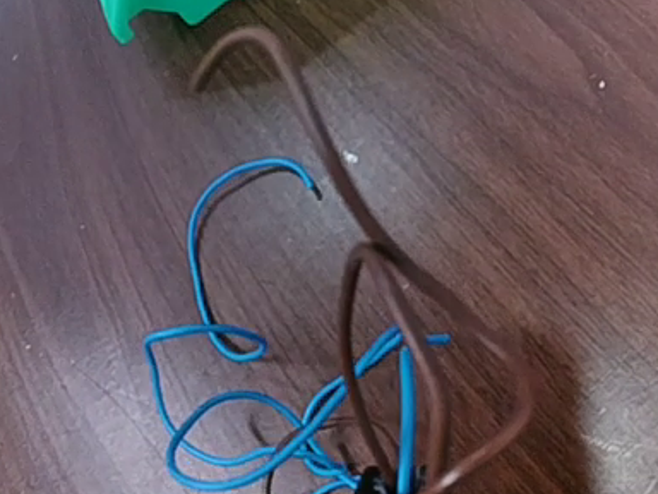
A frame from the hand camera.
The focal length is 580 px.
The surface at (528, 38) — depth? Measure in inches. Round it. approximately 7 inches
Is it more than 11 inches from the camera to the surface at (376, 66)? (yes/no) no
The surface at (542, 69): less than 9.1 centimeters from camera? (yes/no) no
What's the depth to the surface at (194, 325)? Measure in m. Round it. approximately 0.18 meters
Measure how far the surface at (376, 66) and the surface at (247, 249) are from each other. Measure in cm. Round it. approximately 8 centimeters
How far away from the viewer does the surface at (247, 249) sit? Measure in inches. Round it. approximately 7 inches
